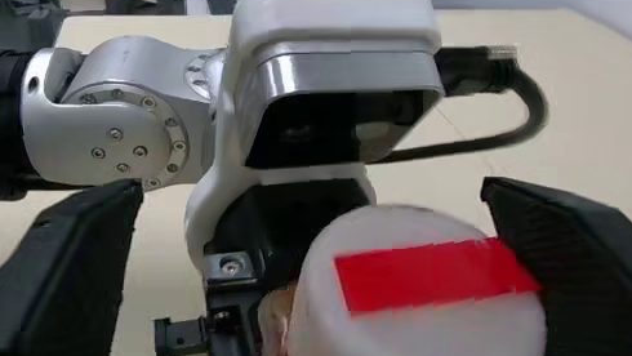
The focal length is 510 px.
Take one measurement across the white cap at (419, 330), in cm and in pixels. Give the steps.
True span: about 5.2 cm
Edges: (263, 330), (546, 330)
Span in pixels = 546 - 263 = 283 px
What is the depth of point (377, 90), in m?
0.10
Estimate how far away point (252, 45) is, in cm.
10.2
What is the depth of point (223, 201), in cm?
14.3
